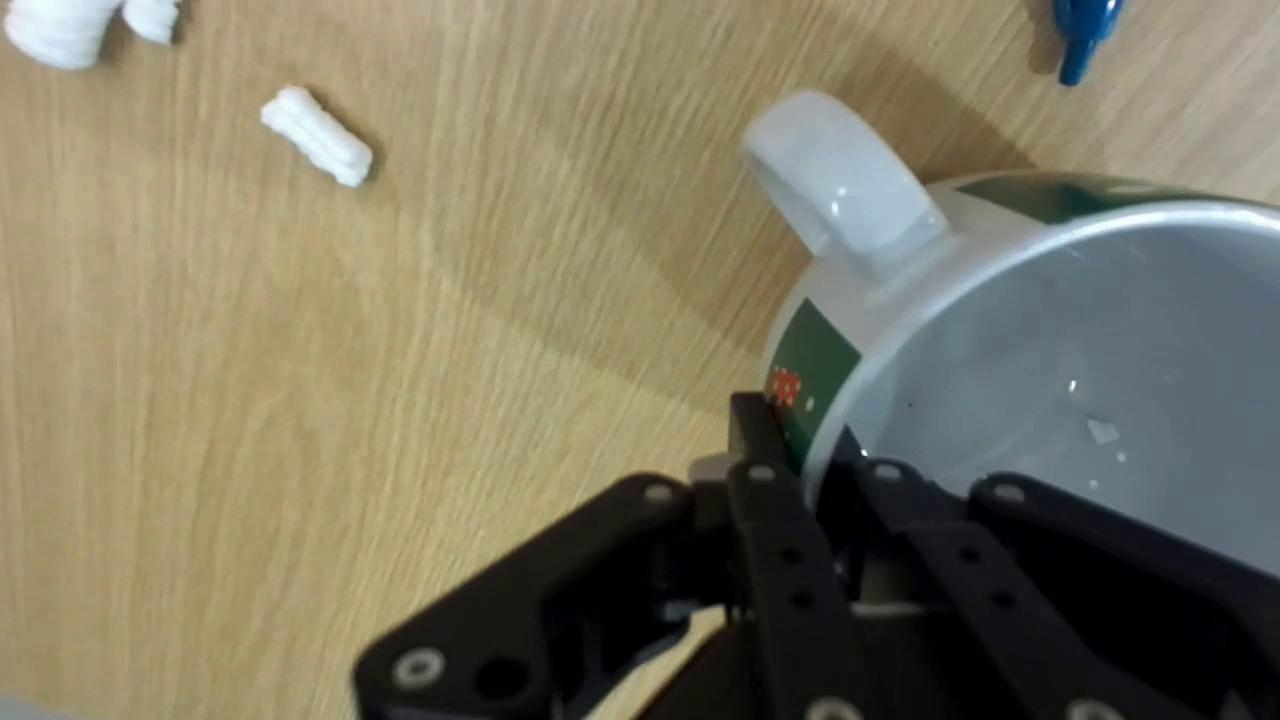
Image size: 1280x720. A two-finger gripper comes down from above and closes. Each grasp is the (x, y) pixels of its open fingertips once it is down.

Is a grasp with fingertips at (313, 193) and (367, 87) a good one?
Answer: Yes

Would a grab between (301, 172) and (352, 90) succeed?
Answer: Yes

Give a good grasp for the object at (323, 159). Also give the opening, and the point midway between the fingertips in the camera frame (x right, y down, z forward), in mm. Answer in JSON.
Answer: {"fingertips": [[294, 176], [359, 88]], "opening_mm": 37, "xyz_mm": [-93, -66, 212]}

